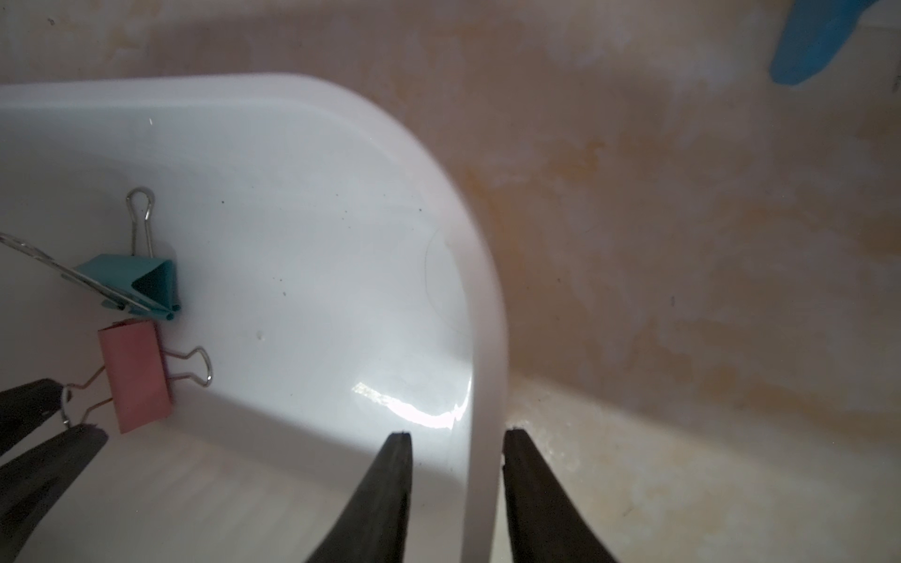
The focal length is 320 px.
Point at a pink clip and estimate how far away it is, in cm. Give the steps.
Position in the image: (137, 375)
Edges: (124, 321), (148, 423)
Apparent size = √((148 - 124)² + (423 - 321)²) = 105 px
Actual size ≈ 5.4 cm
Depth = focal length × actual size / apparent size = 320 × 5.4 / 105 = 16.5 cm
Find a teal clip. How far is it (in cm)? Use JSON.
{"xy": [137, 282], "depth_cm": 16.0}
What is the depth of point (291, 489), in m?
0.15
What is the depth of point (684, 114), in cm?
10.3
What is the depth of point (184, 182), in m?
0.15
